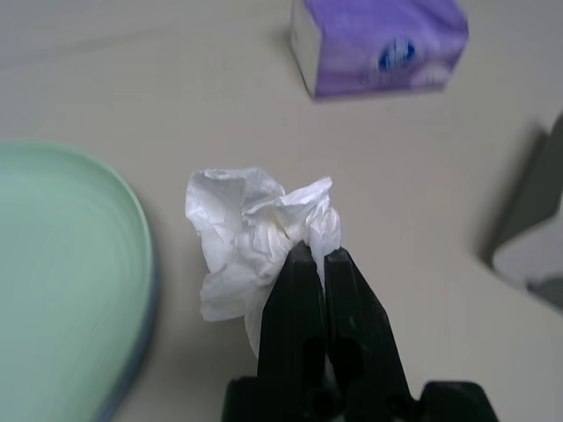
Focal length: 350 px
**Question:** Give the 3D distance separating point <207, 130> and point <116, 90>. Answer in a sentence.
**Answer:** It comes to 0.09 meters.

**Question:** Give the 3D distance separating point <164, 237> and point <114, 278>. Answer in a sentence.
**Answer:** It comes to 0.04 meters.

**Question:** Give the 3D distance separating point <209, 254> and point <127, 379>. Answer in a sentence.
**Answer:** It comes to 0.08 meters.

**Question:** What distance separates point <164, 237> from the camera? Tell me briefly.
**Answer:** Roughly 0.20 meters from the viewpoint.

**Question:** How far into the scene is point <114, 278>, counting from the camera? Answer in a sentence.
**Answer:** That's 0.17 meters.

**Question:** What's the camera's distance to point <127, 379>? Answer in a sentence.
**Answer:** It's 0.16 meters away.

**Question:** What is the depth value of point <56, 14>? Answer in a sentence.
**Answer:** The camera is 0.34 meters from point <56, 14>.

